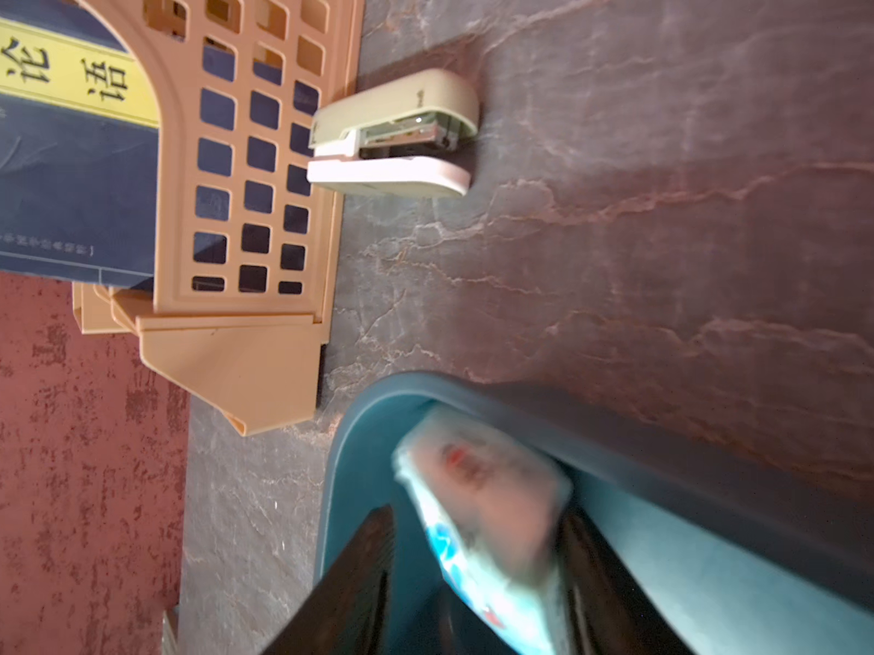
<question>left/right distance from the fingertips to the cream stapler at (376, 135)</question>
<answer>left 4.5 cm</answer>
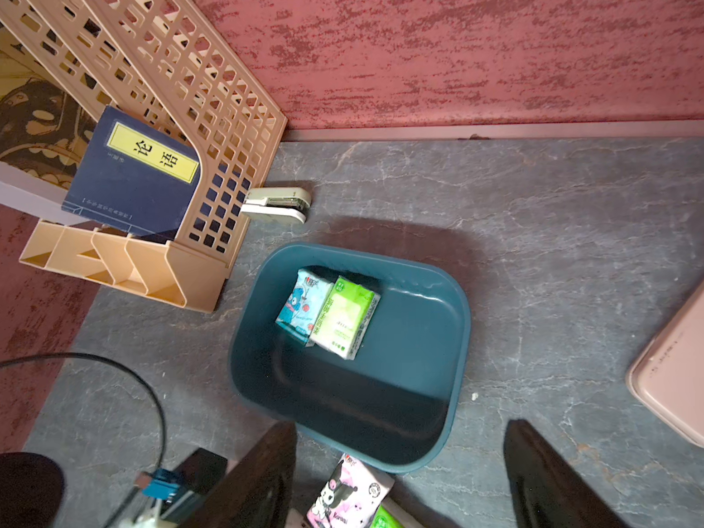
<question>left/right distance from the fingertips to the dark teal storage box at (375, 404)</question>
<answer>left 2.3 cm</answer>
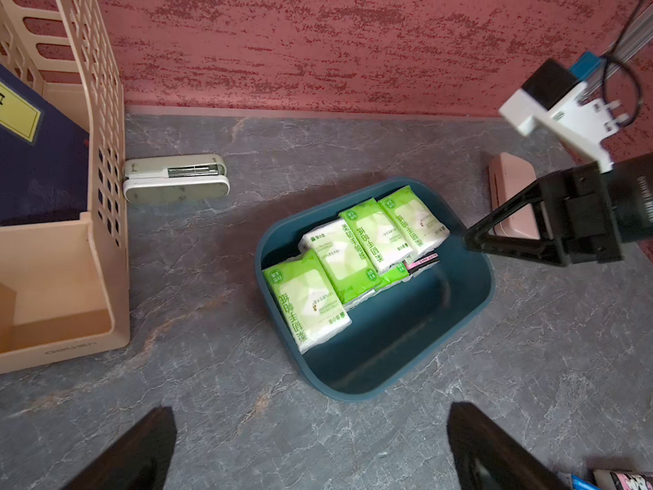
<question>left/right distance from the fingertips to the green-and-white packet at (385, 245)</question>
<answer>right 7.6 cm</answer>
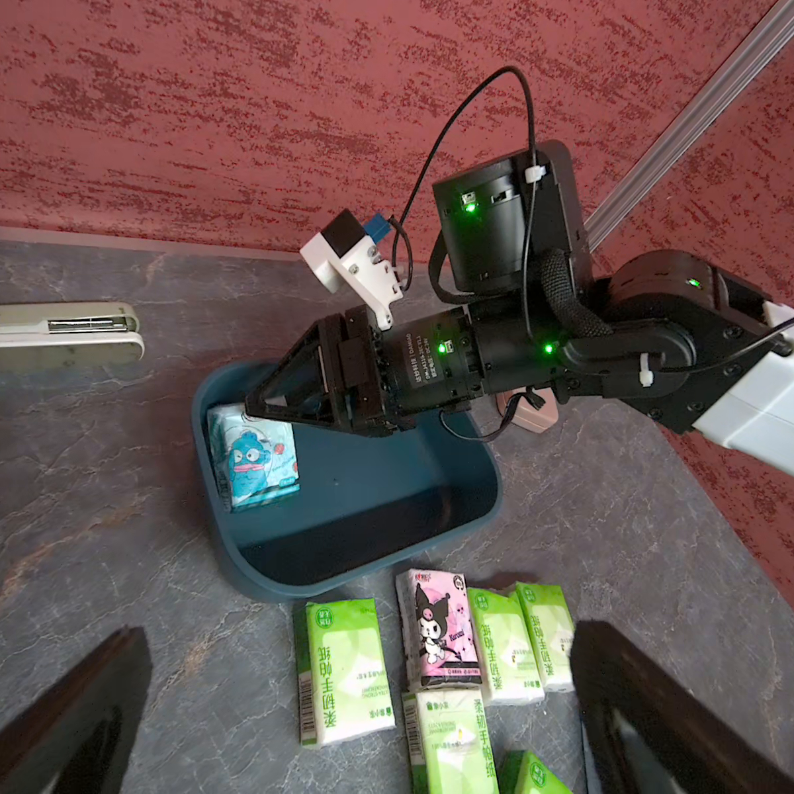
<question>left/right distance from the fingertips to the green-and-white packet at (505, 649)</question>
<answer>right 11.0 cm</answer>
